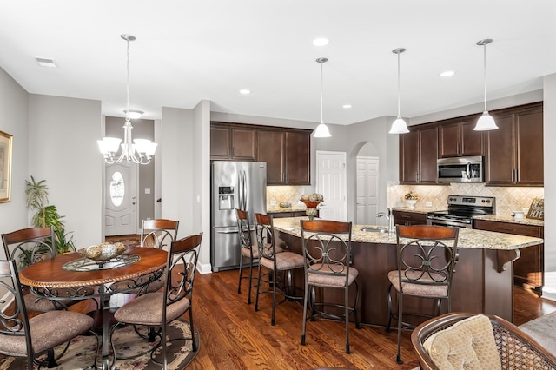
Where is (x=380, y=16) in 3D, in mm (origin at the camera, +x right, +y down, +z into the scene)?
(813, -1327, 2486)

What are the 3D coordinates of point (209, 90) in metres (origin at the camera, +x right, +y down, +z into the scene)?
(-0.95, -1.31, 4.38)

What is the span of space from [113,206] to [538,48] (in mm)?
8397

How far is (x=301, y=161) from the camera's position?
6289 millimetres

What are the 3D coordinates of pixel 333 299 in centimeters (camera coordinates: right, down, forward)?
(58, 119, 328)

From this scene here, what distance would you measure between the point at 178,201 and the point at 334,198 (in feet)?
10.8

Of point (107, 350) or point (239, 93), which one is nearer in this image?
point (107, 350)

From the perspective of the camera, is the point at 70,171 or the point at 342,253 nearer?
the point at 342,253

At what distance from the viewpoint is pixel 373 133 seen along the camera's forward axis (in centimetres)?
641

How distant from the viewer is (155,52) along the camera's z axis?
3.12 m

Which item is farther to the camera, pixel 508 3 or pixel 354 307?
pixel 354 307

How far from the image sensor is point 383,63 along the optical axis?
11.3 feet

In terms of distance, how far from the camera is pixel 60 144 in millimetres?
4645

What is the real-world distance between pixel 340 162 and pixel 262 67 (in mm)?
3873

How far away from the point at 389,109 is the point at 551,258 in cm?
313

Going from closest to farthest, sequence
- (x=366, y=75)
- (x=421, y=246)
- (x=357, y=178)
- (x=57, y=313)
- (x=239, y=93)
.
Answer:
(x=57, y=313) < (x=421, y=246) < (x=366, y=75) < (x=239, y=93) < (x=357, y=178)

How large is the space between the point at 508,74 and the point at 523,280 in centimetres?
272

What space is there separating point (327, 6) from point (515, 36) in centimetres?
183

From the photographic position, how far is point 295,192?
6492 millimetres

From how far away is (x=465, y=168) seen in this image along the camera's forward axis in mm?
5156

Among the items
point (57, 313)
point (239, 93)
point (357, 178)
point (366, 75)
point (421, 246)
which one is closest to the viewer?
point (57, 313)

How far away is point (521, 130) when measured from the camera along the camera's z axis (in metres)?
4.47

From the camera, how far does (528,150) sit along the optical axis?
4402mm
